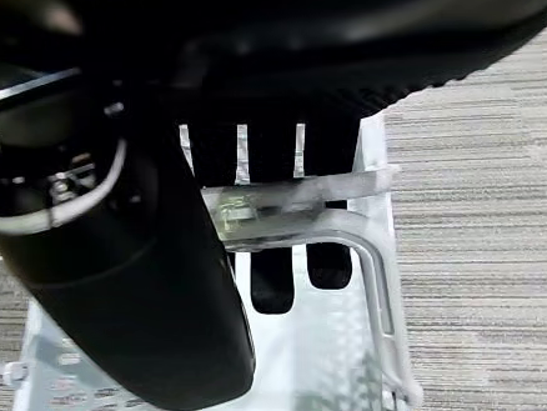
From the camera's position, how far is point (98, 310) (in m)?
0.059

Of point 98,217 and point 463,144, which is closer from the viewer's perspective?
point 98,217

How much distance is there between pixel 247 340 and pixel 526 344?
67.4cm

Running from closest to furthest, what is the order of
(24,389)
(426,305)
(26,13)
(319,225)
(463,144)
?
(26,13), (319,225), (24,389), (426,305), (463,144)

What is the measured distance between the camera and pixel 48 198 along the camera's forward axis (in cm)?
5.3

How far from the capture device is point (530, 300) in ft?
2.107

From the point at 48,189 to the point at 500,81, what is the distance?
3.563 ft

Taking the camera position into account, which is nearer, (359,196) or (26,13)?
(26,13)

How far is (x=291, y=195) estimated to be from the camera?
97mm

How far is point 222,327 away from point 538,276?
74.9 cm

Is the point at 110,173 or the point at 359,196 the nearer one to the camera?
the point at 110,173

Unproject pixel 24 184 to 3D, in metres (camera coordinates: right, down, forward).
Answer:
(-0.037, -0.003, 0.054)

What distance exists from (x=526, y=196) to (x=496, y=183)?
5.6 centimetres

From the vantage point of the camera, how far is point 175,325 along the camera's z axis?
68 millimetres

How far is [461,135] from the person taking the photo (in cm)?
86.2

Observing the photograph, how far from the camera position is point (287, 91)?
6.2cm

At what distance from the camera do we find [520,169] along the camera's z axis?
79.9cm

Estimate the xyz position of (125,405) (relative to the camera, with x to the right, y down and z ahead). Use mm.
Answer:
(-128, 173, 301)

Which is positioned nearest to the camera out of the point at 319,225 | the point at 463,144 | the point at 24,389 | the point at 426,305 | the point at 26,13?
the point at 26,13

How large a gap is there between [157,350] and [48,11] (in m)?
0.057

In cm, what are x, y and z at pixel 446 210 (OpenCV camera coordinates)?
(32.9, 1.2, 75.5)

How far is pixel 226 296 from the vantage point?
7.6 cm

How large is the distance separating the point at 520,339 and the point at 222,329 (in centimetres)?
68.7
